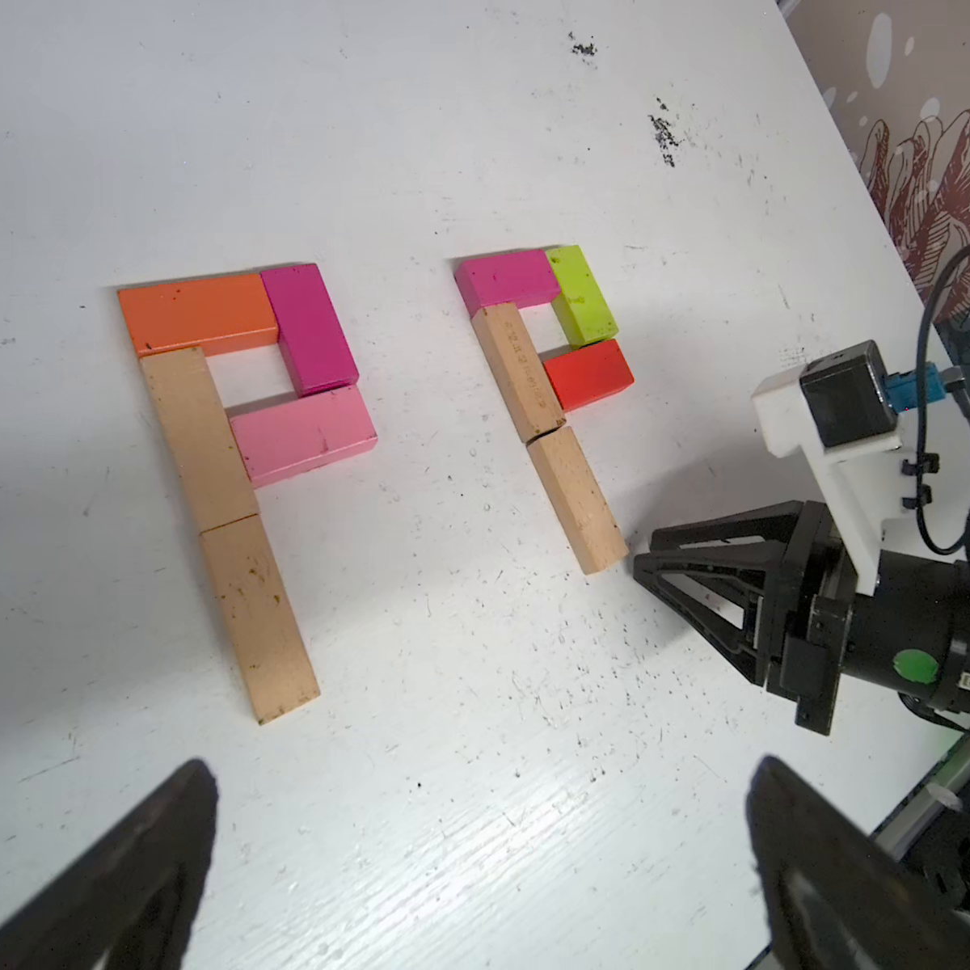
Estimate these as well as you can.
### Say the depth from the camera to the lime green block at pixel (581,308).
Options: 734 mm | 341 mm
341 mm

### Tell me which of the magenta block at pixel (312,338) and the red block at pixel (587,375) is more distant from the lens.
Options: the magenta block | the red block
the red block

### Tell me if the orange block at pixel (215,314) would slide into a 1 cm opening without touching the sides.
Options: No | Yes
No

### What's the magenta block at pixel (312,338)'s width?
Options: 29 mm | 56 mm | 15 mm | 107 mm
29 mm

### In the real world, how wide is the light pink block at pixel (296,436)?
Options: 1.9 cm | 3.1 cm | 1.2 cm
3.1 cm

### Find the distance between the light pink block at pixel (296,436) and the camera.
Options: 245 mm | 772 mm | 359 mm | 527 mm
245 mm

